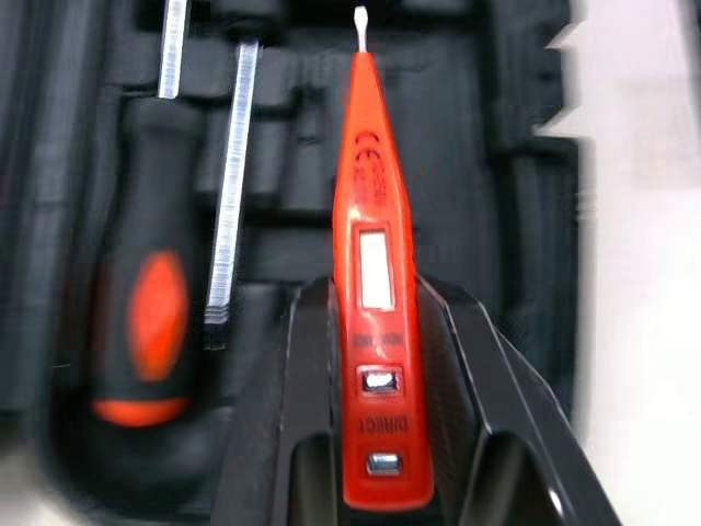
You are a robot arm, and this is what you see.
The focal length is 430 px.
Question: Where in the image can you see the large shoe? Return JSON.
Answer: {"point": null}

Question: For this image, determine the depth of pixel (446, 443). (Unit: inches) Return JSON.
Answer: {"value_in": 2.7}

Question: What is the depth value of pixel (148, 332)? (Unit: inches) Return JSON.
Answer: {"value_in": 4.6}

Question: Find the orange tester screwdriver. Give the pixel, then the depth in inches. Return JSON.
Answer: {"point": [372, 275], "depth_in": 3.6}

